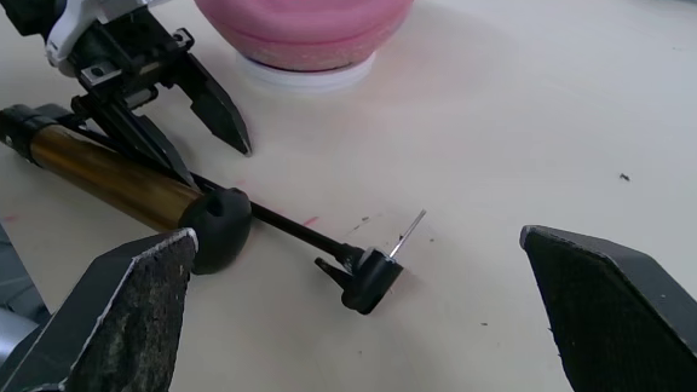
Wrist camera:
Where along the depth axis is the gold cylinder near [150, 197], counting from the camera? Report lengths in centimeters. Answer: 24.2 cm
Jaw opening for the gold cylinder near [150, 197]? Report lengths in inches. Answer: 1.0 in
